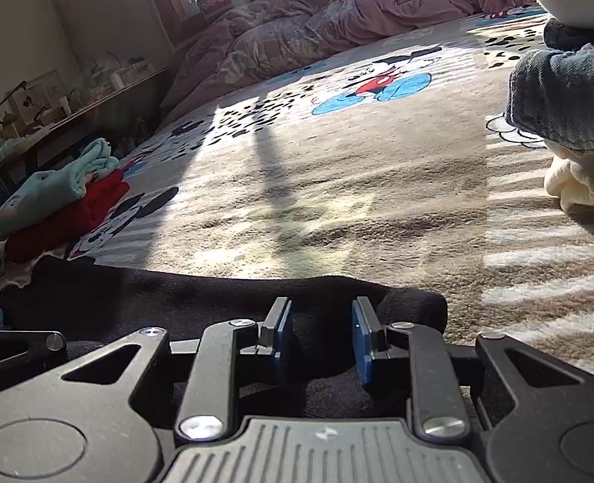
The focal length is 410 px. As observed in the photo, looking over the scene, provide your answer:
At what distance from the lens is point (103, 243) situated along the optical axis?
45.4 cm

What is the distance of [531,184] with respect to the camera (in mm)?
224

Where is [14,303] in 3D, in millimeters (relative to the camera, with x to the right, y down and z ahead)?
(-296, 70, 355)

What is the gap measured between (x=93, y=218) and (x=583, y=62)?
60.9 cm

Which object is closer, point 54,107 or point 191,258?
point 191,258

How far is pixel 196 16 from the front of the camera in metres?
1.685

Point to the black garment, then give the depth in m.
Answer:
[218,301], 0.211 m

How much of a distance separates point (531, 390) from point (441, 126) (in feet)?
1.087

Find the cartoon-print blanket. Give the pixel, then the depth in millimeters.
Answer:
(356, 179), 325 millimeters

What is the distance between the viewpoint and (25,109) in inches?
64.81

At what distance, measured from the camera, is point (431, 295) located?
153mm

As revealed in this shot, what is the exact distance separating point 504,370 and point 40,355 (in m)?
0.150

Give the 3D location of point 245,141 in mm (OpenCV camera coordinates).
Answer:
(-76, -146, 597)

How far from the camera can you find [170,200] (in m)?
0.479

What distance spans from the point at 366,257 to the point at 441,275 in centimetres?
5.2

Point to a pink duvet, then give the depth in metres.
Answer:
(384, 7), 1.127 metres

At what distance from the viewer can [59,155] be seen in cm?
176.5

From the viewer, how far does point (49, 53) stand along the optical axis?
1.903 meters

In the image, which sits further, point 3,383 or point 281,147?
point 281,147

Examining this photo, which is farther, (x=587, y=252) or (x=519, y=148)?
(x=519, y=148)
